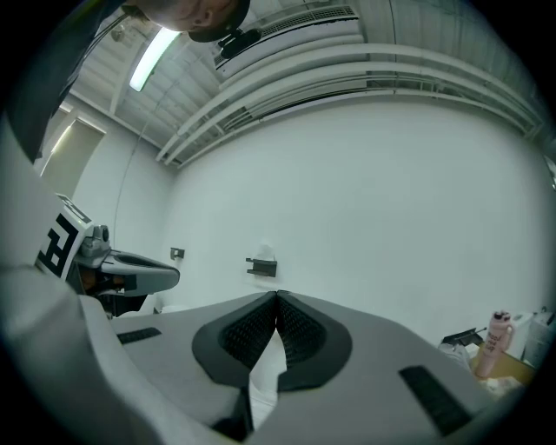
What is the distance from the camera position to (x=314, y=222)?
753 millimetres

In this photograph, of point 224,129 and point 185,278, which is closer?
point 185,278

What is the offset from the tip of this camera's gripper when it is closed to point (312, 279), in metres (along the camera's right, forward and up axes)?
(0.188, 0.556, -0.240)

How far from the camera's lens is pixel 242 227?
976 mm

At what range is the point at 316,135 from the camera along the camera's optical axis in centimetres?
95.3

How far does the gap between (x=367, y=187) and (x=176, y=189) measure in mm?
2661

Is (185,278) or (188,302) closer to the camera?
(188,302)

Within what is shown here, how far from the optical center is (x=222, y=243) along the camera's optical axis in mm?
1023

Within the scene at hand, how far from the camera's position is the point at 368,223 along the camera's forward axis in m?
0.621

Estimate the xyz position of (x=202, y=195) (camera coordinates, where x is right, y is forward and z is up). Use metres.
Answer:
(-0.889, 1.396, 0.341)

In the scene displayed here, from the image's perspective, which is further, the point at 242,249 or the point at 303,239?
the point at 242,249

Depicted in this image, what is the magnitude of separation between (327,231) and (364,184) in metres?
0.371

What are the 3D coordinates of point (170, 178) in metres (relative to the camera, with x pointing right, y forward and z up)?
(-2.104, 2.054, 0.907)

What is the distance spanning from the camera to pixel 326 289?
2.019 feet

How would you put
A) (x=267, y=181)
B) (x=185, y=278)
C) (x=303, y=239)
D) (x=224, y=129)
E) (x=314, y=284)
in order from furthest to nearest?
(x=224, y=129) → (x=185, y=278) → (x=267, y=181) → (x=303, y=239) → (x=314, y=284)

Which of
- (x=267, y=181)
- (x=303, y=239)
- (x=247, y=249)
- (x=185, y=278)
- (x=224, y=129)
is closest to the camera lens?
(x=303, y=239)

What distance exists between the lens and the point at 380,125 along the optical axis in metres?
0.729

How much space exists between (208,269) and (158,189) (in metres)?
2.047

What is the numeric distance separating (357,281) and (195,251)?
4.433ft

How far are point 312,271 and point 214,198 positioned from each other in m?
1.165

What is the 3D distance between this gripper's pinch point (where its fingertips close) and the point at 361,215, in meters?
0.719

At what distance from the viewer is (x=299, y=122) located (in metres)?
1.090

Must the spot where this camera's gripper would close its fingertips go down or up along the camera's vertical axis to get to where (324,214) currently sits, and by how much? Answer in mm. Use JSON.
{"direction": "up", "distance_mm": 116}

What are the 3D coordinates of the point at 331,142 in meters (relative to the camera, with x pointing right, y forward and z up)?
(0.408, 0.872, 0.640)

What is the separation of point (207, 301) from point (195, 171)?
182.0 cm

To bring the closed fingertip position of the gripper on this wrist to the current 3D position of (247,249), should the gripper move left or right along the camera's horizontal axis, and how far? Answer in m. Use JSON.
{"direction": "left", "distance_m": 0.214}

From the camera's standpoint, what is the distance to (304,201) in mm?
821
